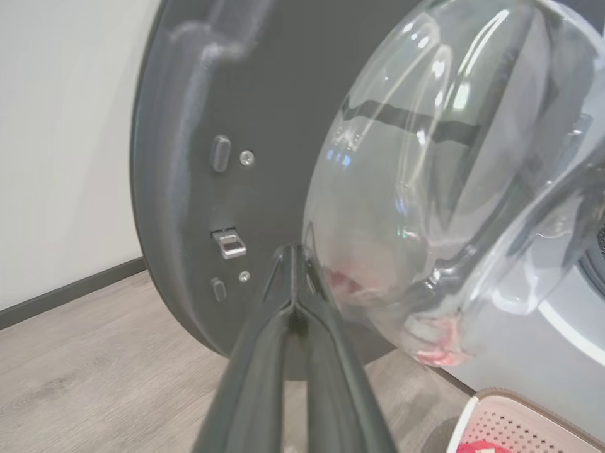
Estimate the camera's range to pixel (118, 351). 66.9 cm
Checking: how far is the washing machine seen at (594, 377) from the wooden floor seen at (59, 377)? 94.2 cm
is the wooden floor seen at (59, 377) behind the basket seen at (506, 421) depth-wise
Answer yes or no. yes
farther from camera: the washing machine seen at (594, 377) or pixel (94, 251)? pixel (94, 251)
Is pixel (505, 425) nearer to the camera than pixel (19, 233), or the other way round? pixel (505, 425)
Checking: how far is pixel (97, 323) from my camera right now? 72.4 cm
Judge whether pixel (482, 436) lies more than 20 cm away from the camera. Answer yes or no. yes
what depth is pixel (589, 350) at 44.6 cm
